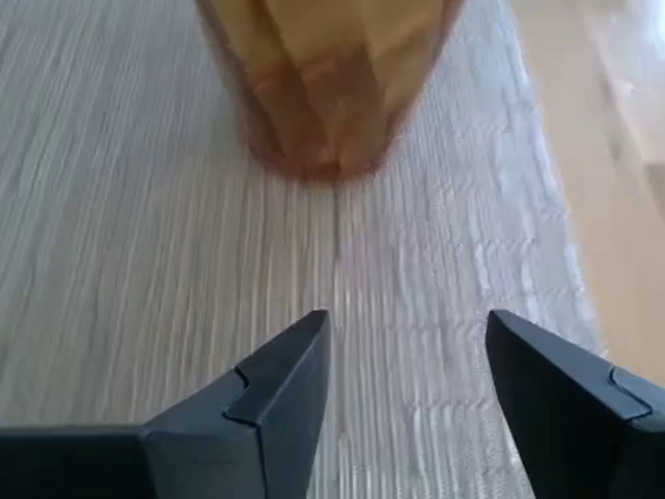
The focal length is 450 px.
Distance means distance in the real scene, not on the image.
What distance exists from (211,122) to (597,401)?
0.169 meters

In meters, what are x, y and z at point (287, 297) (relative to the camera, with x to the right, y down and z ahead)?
(-0.015, 0.016, 0.152)

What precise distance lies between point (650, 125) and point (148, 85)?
0.228m

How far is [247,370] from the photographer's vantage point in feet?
0.244

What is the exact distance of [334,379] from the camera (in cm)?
13.9

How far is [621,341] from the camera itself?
14.9 cm

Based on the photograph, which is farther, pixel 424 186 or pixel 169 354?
pixel 424 186

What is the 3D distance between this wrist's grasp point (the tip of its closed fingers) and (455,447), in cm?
4.9

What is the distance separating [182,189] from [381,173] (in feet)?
0.247

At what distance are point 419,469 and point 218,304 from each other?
80mm

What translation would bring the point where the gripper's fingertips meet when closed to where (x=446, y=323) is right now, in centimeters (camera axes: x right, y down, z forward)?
(1.9, 0.6, 4.2)

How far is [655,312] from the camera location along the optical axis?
0.155 meters

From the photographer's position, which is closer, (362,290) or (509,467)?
(509,467)

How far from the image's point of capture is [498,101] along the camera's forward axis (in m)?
0.201

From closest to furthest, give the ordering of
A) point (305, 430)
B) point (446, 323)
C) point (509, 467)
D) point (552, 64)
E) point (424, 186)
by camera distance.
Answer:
1. point (305, 430)
2. point (509, 467)
3. point (446, 323)
4. point (424, 186)
5. point (552, 64)

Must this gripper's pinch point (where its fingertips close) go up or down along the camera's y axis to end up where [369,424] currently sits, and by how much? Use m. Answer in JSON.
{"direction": "down", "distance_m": 0.034}

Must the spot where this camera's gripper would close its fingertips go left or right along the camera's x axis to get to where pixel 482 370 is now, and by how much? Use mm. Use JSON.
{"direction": "right", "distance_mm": 29}

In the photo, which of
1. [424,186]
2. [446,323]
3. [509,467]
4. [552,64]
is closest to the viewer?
[509,467]

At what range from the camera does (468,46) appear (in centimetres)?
21.8

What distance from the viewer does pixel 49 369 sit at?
139 millimetres

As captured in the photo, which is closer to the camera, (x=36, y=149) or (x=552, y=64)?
(x=36, y=149)

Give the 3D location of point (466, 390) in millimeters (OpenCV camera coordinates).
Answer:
(42, 45, 139)

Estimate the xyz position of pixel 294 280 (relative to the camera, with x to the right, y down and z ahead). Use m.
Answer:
(-0.013, 0.011, 0.155)

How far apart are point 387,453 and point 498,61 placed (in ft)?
0.610

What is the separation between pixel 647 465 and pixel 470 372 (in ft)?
0.302

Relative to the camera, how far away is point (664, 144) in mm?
195

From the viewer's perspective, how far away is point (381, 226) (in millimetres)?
166
